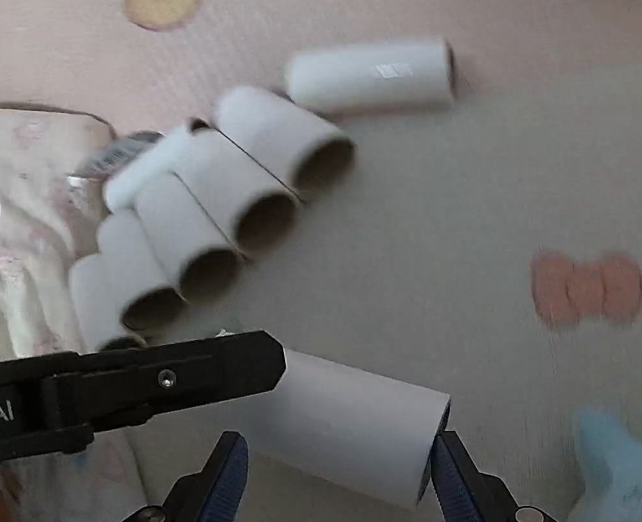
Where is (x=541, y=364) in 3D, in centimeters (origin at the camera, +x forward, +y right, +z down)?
(14.9, 9.7, 4.2)

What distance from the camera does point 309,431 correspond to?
0.129 m

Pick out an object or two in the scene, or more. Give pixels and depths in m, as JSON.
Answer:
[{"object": "small toothpaste tube", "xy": [120, 151], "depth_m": 0.296}]

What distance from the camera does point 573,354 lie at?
0.143 m

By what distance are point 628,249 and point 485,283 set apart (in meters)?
0.079

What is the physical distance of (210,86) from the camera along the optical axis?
0.309 m

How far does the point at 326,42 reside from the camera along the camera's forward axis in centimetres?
27.5

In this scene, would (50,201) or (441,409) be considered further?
(50,201)

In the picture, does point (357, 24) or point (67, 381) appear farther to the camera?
point (357, 24)

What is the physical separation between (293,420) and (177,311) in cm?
15.5

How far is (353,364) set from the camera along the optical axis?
7.47 inches

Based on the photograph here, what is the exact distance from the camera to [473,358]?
16.5cm

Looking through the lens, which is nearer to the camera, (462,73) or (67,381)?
(67,381)

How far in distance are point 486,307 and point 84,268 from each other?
0.269 meters

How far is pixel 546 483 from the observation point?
0.125m

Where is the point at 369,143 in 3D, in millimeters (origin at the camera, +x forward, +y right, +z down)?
(253, 31, -79)

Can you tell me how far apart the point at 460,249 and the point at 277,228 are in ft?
0.378

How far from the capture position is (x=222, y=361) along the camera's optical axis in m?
0.108
